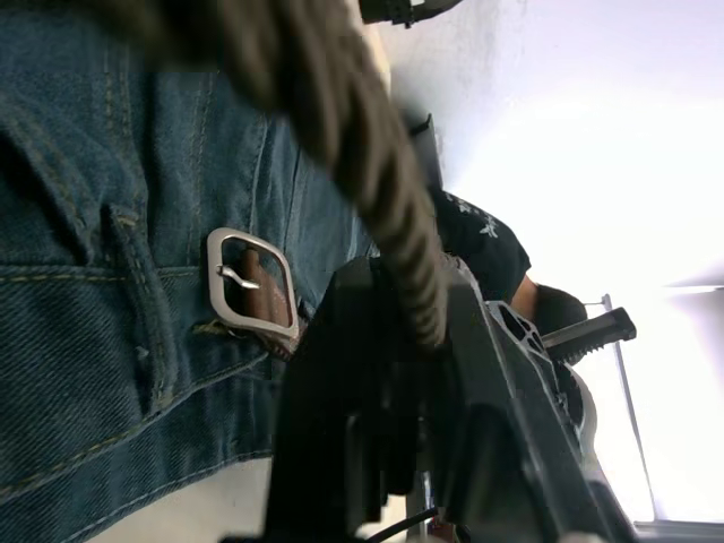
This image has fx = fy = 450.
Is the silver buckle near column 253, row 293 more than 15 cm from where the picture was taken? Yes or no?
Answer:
yes
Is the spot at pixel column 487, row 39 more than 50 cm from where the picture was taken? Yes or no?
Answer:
yes
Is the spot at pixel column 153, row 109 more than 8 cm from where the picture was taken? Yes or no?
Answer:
yes
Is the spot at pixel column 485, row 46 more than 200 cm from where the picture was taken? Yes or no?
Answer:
no
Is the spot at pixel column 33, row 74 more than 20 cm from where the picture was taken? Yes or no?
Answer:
no
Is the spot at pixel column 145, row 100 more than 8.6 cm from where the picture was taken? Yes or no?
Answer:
yes
